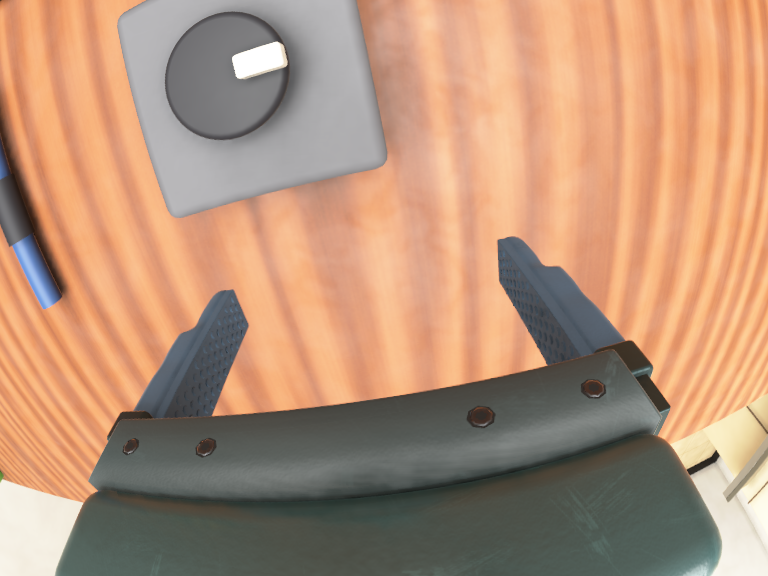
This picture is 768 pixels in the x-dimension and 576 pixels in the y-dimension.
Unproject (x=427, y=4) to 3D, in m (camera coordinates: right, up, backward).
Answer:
(0.027, 0.179, -0.188)

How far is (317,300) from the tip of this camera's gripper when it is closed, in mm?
146

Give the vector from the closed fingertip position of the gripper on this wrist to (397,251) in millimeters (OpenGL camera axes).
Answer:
(18, 25, -120)

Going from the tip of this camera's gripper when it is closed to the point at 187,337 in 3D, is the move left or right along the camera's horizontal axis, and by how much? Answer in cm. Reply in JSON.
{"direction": "left", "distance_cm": 6.3}

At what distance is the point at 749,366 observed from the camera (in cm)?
38.1

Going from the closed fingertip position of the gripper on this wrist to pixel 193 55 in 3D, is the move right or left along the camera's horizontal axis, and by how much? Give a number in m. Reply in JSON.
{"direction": "left", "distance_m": 0.083}

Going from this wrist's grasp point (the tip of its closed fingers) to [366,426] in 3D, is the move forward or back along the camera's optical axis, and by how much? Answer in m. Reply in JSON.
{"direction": "back", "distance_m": 0.092}

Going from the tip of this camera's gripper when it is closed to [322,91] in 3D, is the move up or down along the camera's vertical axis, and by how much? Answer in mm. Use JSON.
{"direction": "up", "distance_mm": 99}

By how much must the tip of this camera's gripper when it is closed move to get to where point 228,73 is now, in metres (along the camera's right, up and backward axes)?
(-0.065, 0.099, 0.008)

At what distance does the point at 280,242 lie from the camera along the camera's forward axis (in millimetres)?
266

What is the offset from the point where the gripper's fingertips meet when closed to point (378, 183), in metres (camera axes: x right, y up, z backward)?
(0.004, 0.070, -0.095)

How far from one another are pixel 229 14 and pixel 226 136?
0.06 metres

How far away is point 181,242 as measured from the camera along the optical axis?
26.1 centimetres

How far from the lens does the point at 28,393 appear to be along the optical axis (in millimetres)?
354

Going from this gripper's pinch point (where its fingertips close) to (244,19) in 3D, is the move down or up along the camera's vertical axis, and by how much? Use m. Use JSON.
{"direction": "up", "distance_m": 0.122}

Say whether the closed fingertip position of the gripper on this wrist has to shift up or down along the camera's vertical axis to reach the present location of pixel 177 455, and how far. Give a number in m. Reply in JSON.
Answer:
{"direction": "down", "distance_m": 0.034}

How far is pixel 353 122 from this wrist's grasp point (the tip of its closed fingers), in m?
0.09

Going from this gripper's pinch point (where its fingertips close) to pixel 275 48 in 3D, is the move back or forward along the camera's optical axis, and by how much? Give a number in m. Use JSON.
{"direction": "back", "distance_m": 0.018}

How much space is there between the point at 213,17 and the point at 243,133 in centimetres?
6.2

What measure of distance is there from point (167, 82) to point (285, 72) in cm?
6.2
